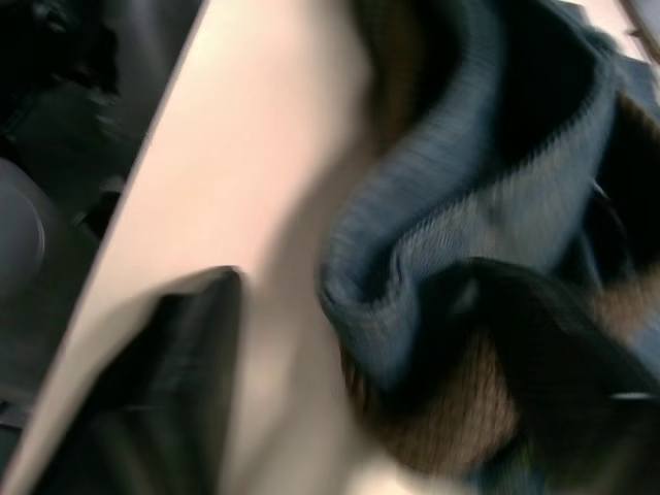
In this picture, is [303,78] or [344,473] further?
[303,78]

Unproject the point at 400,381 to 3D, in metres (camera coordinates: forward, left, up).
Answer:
(0.091, -0.016, -0.031)

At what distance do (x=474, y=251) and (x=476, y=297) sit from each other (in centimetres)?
1.2

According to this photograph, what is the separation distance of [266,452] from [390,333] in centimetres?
4.0

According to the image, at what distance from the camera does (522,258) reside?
10.5cm

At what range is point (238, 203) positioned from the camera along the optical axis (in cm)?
11.4

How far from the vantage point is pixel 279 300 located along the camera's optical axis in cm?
10.3

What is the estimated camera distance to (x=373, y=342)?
0.273 ft

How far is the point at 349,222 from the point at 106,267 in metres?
0.06

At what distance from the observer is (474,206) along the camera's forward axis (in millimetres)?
95

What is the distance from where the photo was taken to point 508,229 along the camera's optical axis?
101mm

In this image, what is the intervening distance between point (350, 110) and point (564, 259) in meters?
0.08

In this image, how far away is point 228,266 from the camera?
0.334ft

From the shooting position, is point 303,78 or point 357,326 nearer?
point 357,326

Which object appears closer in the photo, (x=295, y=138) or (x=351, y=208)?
(x=351, y=208)

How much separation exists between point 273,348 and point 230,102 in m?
0.08

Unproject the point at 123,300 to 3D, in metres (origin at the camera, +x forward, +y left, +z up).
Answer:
(0.092, 0.047, -0.013)

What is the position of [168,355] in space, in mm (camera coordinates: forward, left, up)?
(62, 25, -17)

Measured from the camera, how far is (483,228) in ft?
0.32

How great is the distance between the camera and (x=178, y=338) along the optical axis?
0.07 metres
